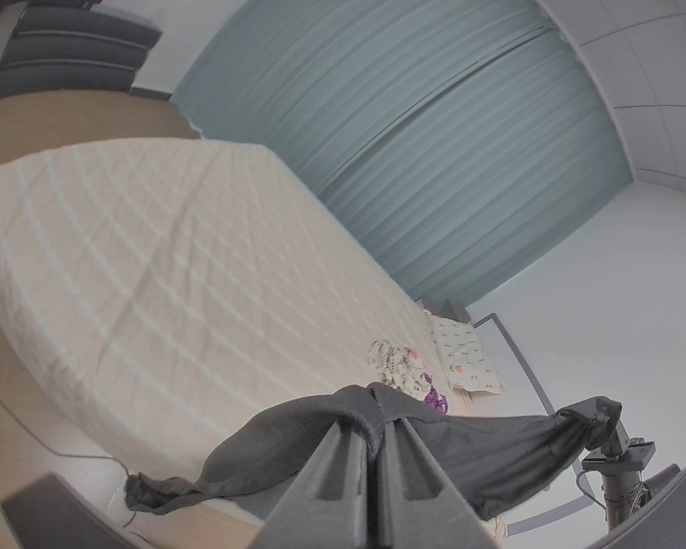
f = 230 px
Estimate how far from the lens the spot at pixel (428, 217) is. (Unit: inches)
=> 67.1 in.
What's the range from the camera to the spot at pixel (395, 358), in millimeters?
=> 765 mm.
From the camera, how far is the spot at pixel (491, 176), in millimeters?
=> 1486 mm.
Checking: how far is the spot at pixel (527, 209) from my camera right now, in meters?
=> 1.518 m.
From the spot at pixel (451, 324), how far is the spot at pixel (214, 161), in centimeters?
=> 173.6 cm.
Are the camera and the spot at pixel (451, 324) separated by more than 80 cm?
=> Yes.
